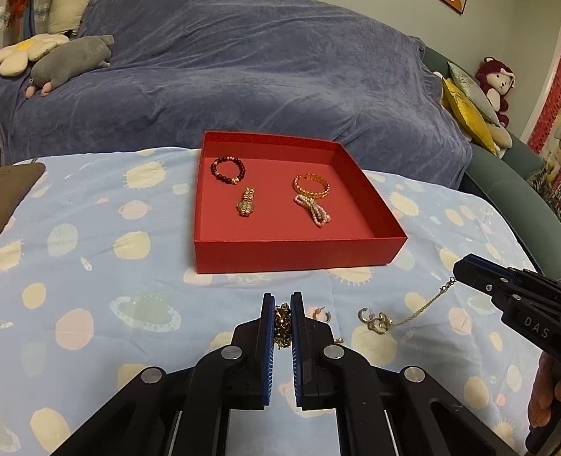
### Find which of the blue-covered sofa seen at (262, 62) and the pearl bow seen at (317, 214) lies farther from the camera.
The blue-covered sofa is farther.

